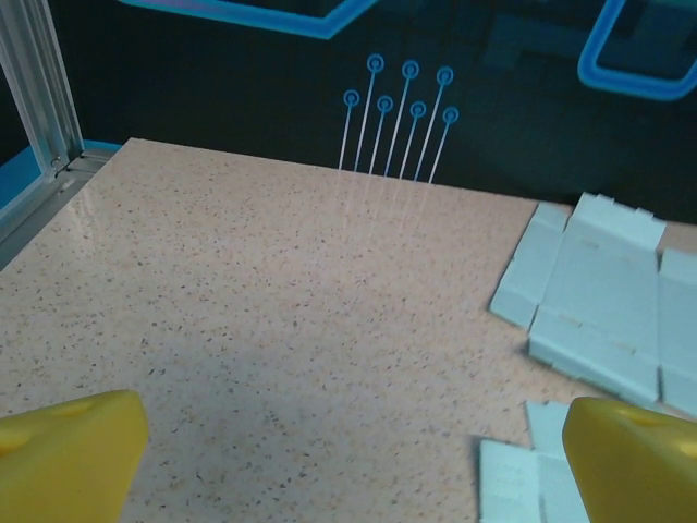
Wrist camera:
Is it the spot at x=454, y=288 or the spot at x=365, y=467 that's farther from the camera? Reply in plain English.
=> It's the spot at x=454, y=288.
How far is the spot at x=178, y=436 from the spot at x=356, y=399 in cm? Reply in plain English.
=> Roughly 11.0cm in a straight line.
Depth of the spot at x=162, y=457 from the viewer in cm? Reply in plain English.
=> It's about 23.3cm away.
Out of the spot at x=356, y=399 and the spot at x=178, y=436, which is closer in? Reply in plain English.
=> The spot at x=178, y=436 is closer to the camera.
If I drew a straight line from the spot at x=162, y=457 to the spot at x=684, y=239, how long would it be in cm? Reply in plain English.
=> Approximately 60.3cm.
